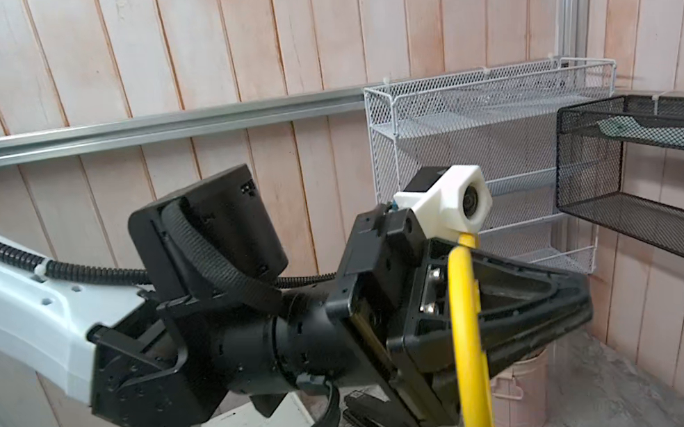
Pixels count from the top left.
Looking at this photo, is the spot at pixel [466, 180] farther from the camera than the spot at pixel [566, 11]? True or false?
false

What's the z-distance of the spot at pixel [607, 418] from the camera?
Close to 59.3 cm.

What depth would a depth sensor at the camera report for the spot at pixel [37, 65]?
Estimated at 63.7 cm.

